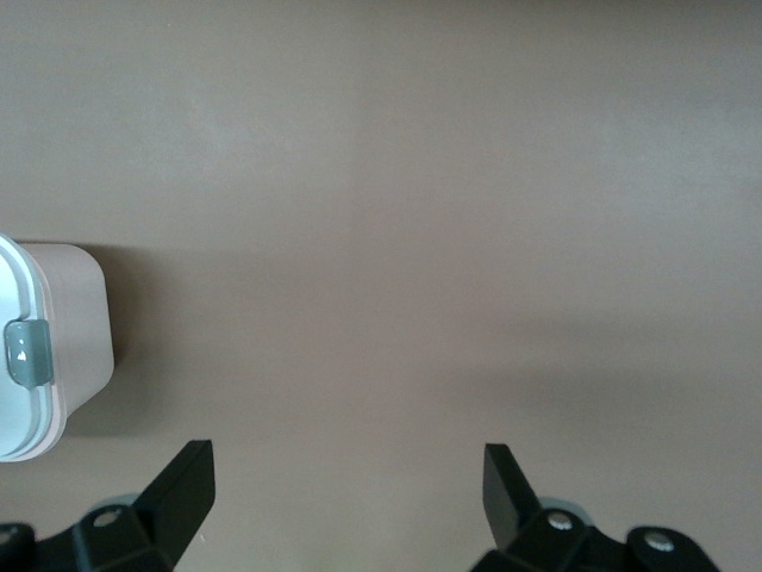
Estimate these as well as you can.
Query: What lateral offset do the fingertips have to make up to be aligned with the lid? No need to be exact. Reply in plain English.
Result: Something like 0.33 metres left.
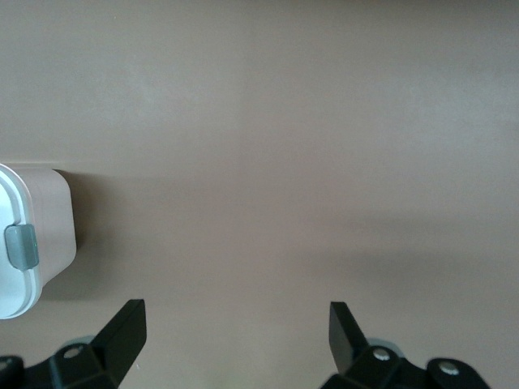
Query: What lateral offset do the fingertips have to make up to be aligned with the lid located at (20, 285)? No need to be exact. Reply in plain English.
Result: Something like 0.34 metres left.
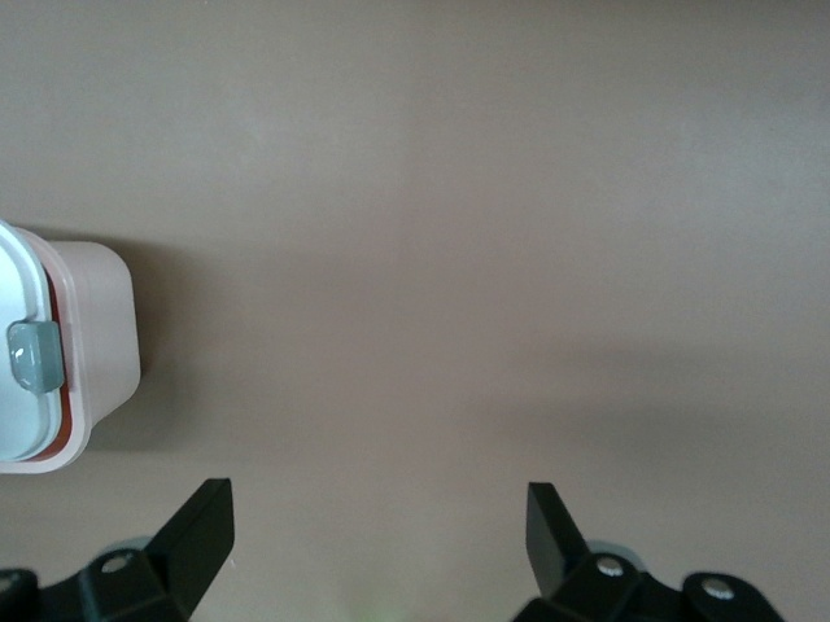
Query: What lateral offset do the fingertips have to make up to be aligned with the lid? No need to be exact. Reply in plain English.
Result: Something like 0.32 metres left.
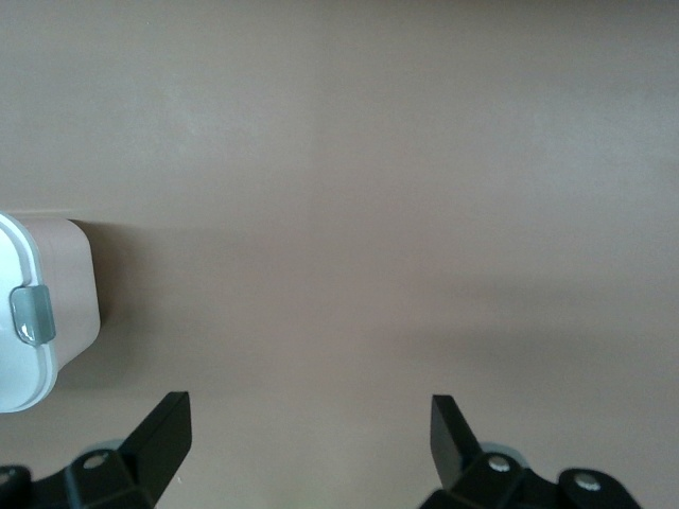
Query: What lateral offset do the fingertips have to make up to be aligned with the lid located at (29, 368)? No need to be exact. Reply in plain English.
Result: Something like 0.33 metres left.
